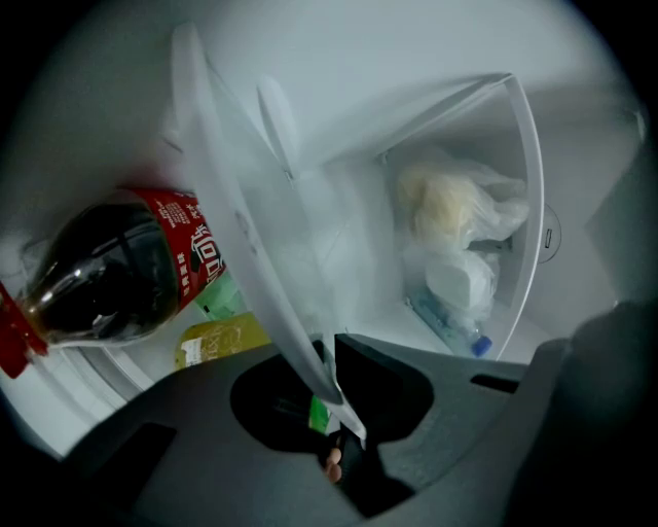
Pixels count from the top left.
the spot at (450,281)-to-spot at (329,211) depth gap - 9.9 centimetres
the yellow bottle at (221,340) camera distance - 12.0 centimetres
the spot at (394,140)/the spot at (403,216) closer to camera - the spot at (394,140)
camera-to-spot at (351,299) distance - 40.0 centimetres
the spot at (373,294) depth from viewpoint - 40.8 centimetres
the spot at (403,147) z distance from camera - 23.0 centimetres
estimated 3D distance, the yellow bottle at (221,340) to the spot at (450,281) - 32.5 centimetres
